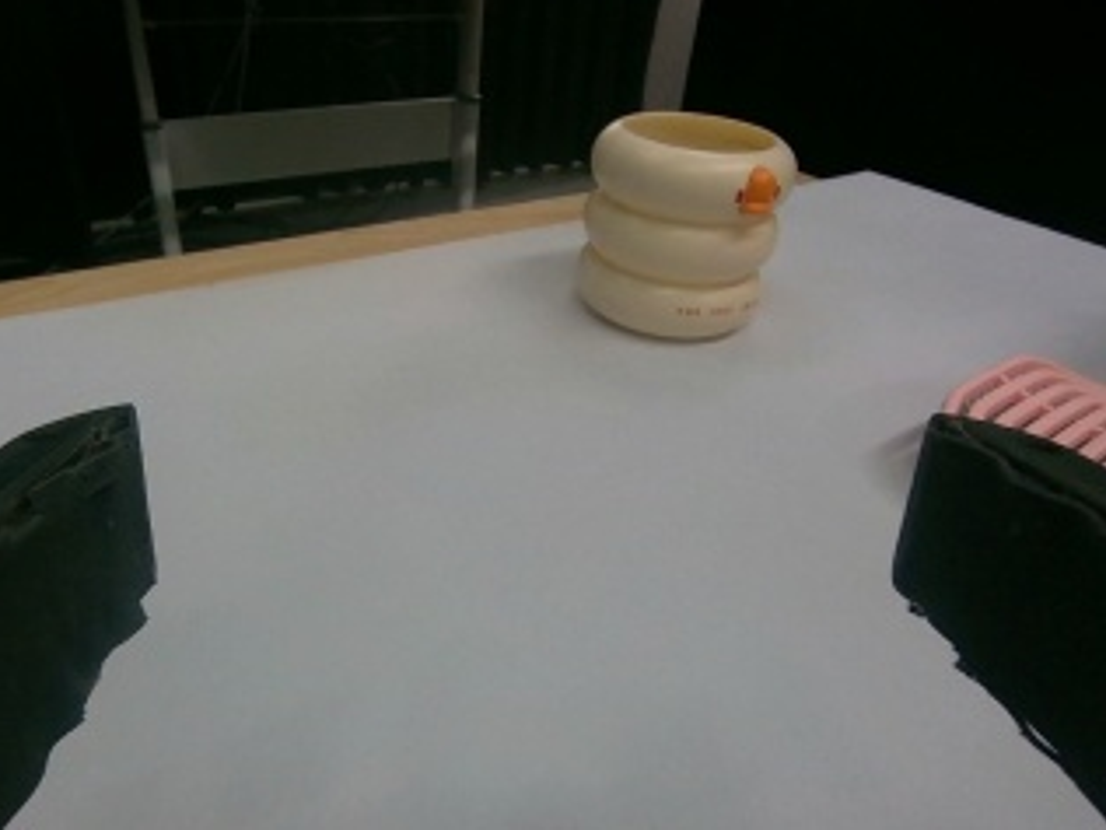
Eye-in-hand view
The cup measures 9.5 cm across.
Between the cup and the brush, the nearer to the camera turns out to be the brush.
